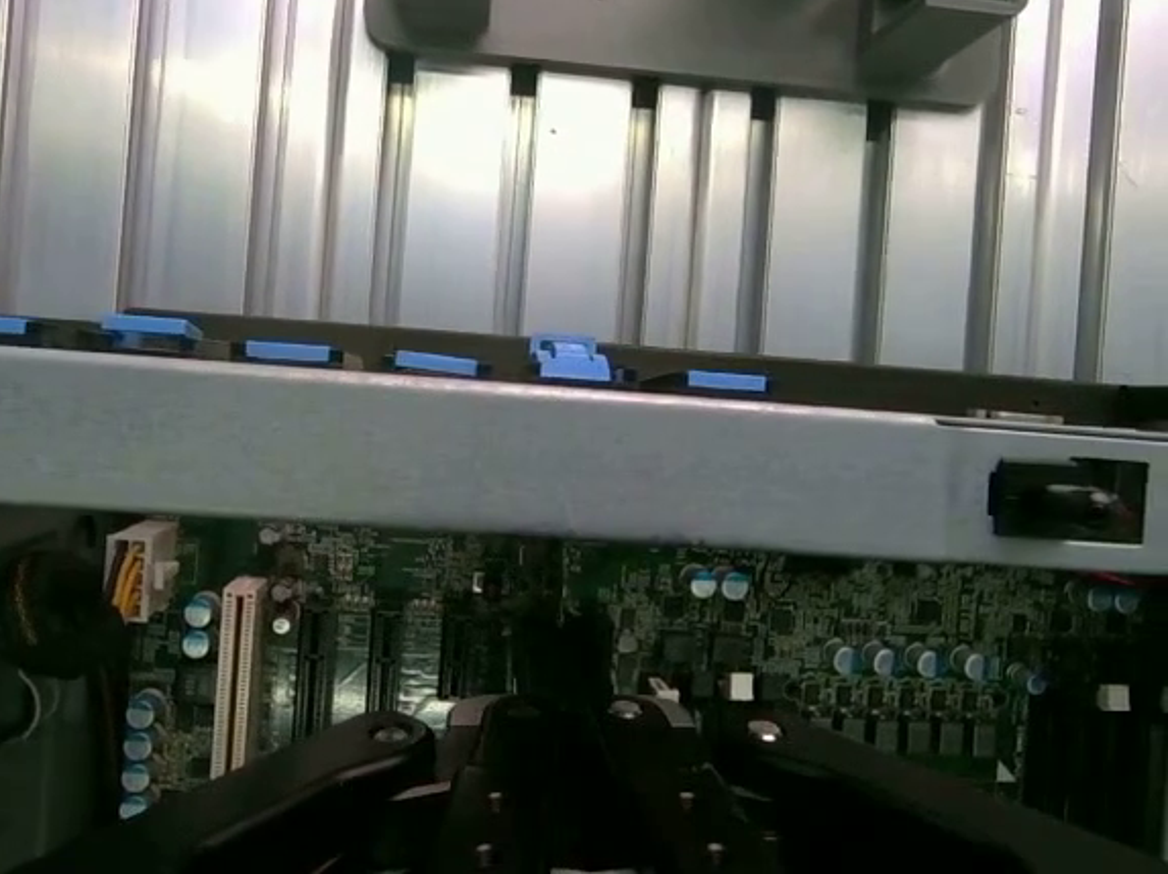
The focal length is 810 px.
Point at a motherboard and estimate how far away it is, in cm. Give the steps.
Position in the image: (920, 661)
Opposite edges: (131, 667), (1060, 667)
Span in pixels = 1060 - 131 = 929 px
Real span: about 28.0 cm
Distance from the camera = focal length * real span / span in pixels = 810 * 28.0 / 929 = 24.4 cm
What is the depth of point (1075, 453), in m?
0.094
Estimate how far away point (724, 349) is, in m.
0.260
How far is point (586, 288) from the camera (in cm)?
25.7
